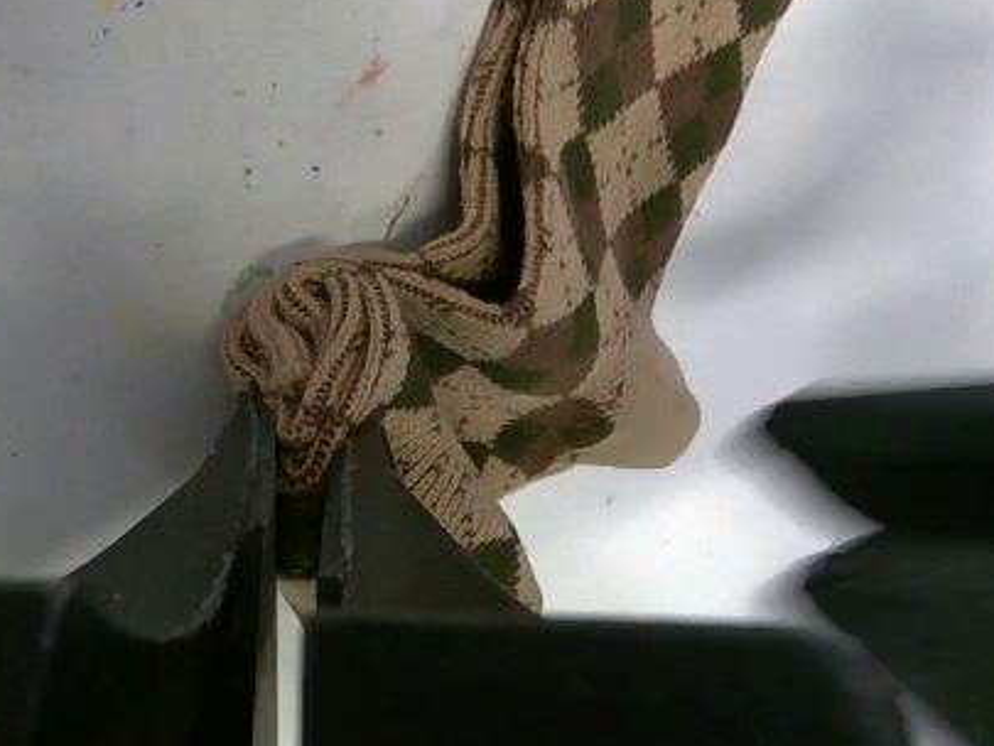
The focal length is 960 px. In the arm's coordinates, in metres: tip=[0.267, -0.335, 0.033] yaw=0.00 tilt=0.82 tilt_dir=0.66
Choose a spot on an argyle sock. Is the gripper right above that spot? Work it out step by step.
Argyle sock: pixel (656, 57)
Spot straight below the gripper: (239, 367)
Error right in the image ≈ 0.091 m
Error up in the image ≈ 0.045 m
Image right, in the arm's axes = (cos(yaw), sin(yaw)) = (cos(0.00), sin(0.00)) = (1.000, 0.000)
Image up, in the arm's axes = (-sin(yaw), cos(yaw)) = (0.000, 1.000)
Move = error right × image right + error up × image up = 0.091 × (1.000, 0.000) + 0.045 × (0.000, 1.000) = (0.091, 0.045) m
Target = tip + move = (0.267, -0.335) + (0.091, 0.045) = (0.358, -0.290) m
Length of the move = √(0.091² + 0.045²) = 0.102 m
Lined up (within 0.02 m)? 0.102 ≥ 0.02, so no
